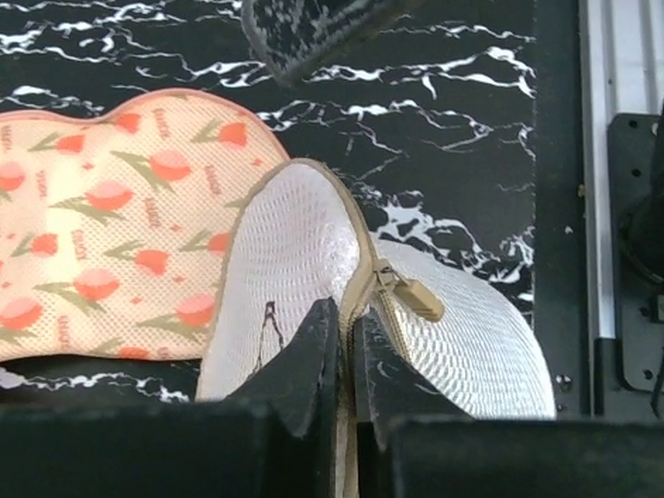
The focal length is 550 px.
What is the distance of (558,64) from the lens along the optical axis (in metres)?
0.432

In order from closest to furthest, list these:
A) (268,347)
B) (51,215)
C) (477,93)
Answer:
(268,347)
(51,215)
(477,93)

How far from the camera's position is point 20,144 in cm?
41.2

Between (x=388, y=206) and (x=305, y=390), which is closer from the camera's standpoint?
(x=305, y=390)

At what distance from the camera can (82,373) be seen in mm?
385

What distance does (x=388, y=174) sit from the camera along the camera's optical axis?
16.12 inches

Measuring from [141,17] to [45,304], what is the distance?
0.887 ft

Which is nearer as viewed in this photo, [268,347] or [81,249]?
[268,347]

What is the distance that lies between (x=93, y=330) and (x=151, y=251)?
63mm

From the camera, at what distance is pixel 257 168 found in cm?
38.7

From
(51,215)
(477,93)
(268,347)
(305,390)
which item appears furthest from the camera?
(477,93)

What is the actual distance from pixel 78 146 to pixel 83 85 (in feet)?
0.327

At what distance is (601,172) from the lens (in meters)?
0.388

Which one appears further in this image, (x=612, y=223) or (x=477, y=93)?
(x=477, y=93)

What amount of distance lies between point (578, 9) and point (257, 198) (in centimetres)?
37.8

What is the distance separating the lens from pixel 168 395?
0.372 metres

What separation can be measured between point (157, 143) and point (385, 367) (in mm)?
342

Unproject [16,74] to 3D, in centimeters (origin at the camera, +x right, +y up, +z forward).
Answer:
(-27.4, 15.2, 48.6)

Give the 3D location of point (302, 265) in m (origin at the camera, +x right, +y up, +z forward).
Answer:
(-0.009, -0.005, 0.174)

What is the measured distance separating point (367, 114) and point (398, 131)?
2.9cm

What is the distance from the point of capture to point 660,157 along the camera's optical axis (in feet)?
0.870

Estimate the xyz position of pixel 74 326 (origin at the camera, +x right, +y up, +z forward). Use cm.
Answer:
(-17.0, -5.1, 36.8)

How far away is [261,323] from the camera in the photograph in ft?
0.646
